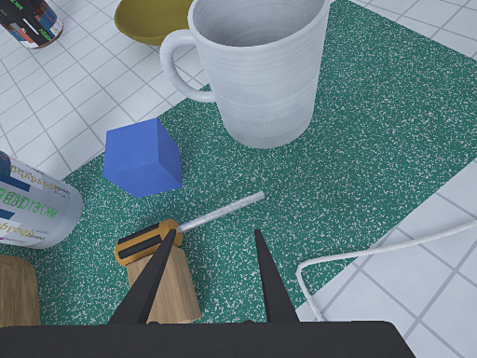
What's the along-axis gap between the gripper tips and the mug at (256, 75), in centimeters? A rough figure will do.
Around 1 centimeter forward.
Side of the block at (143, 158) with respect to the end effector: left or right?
Left, judging by the image.
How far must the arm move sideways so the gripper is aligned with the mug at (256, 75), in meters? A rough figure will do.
0.03 meters to the right or so.
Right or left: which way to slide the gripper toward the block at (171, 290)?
Left, I think.
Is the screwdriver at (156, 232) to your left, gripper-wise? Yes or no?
Yes
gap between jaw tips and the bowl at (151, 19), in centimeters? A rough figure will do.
I estimate 31 centimeters.
